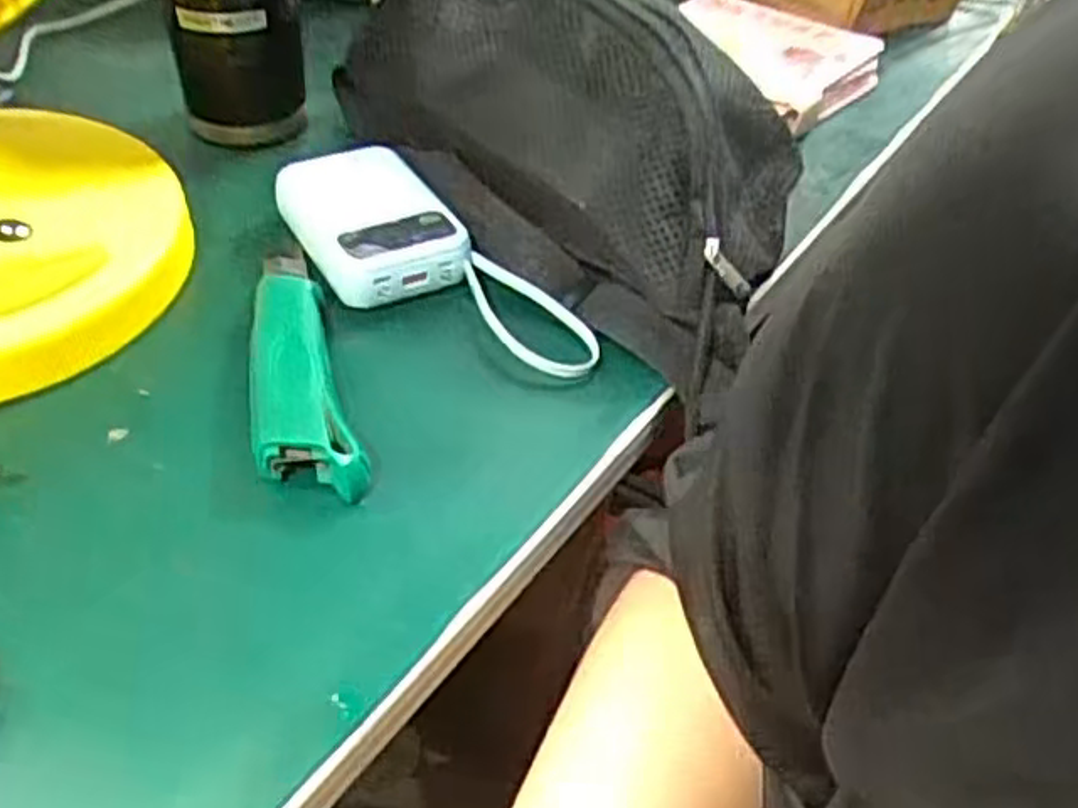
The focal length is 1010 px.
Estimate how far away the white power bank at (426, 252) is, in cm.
45.4
